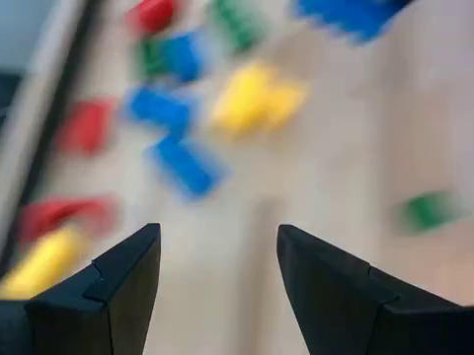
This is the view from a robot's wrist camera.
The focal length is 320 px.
### In a coordinate system for this image where y increases upward, would the red block at pixel (85, 128) get a lower y value than the yellow oblong block at pixel (52, 257)?
No.

### Which half of the picture (left or right) would you mask so that the yellow oblong block at pixel (52, 257) stays visible?
Right.

### Which side of the yellow oblong block at pixel (52, 257) would you tap to send it away from the middle of the picture, right or left?
Right.

